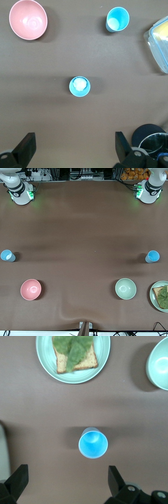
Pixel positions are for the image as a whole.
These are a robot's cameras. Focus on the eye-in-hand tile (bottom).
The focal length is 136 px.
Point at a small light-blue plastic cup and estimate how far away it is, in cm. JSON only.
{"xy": [93, 442], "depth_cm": 44.2}
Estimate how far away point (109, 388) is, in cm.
40.8
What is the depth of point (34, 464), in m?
0.467
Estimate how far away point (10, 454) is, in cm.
46.1
